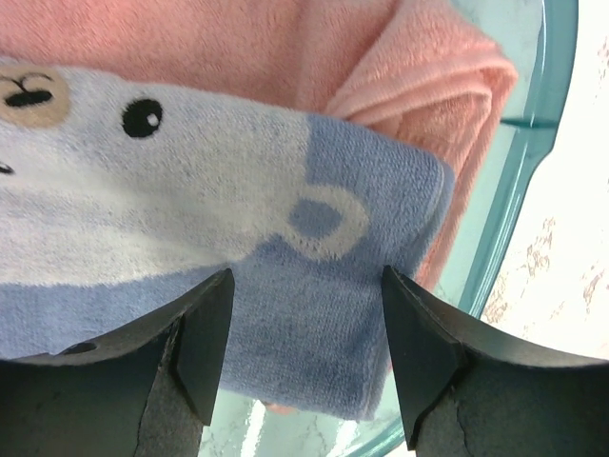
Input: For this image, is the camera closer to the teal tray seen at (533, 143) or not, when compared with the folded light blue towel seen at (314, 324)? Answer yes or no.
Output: No
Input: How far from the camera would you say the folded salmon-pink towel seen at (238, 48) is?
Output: 16.1cm
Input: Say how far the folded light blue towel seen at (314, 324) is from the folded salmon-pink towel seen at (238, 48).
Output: 12.3cm
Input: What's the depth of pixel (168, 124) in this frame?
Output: 15.1cm
